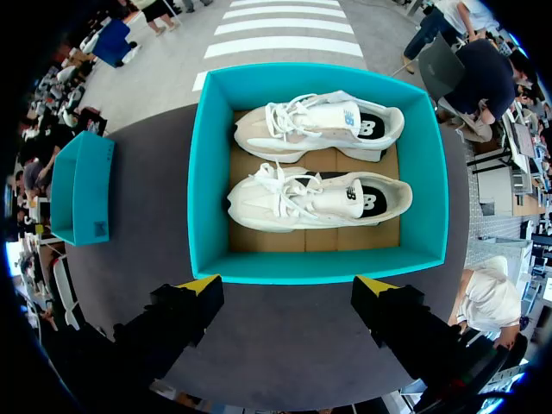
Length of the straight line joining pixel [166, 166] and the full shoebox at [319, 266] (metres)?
About 0.380m, straight-line.

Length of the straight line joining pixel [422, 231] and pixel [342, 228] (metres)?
About 0.156m, straight-line.

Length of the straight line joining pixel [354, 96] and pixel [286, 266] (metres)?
About 0.310m, straight-line.

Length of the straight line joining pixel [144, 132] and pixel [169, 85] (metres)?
About 1.189m, straight-line.

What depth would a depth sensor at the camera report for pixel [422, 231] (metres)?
It's 0.262m away.

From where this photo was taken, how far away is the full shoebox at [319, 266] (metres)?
Roughly 0.244m.

